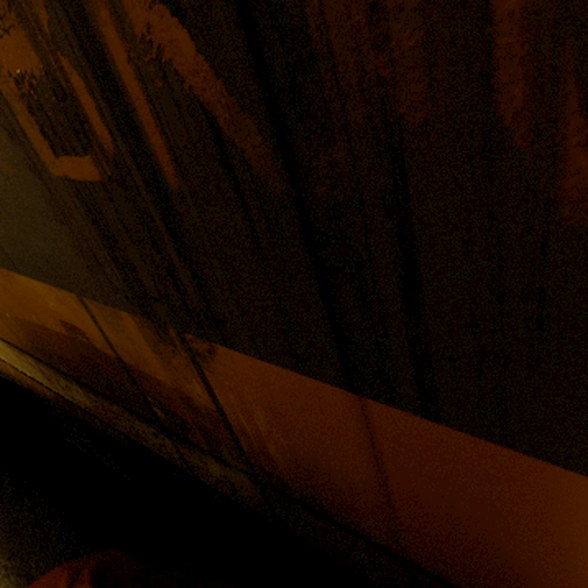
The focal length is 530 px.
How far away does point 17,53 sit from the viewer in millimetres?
1554

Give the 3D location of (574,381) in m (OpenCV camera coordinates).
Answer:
(0.56, 0.18, 1.07)

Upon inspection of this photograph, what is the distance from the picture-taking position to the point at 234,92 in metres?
1.14

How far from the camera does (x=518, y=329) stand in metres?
1.07

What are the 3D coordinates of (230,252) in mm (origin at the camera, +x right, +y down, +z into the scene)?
(-187, -118, 1525)

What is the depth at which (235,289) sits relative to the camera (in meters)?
1.64

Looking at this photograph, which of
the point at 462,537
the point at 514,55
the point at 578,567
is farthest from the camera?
the point at 462,537

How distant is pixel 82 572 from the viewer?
173cm

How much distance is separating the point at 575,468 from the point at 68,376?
3570 millimetres

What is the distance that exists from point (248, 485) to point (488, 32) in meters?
2.57

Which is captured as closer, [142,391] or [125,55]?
[125,55]

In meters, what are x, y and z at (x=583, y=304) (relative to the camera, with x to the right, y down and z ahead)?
(0.51, 0.02, 0.95)

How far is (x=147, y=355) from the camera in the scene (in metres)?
2.52

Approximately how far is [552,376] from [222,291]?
0.99 m

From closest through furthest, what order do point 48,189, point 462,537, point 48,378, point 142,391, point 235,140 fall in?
point 235,140, point 462,537, point 48,189, point 142,391, point 48,378

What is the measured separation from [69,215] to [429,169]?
1.56 m

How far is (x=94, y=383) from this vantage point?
352 centimetres

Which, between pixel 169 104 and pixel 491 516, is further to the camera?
pixel 491 516

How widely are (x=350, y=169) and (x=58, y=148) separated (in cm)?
116

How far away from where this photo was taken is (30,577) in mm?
1768

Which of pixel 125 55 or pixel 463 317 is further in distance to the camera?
pixel 125 55

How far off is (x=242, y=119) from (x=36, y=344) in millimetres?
3298

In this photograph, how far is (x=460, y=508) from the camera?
164cm
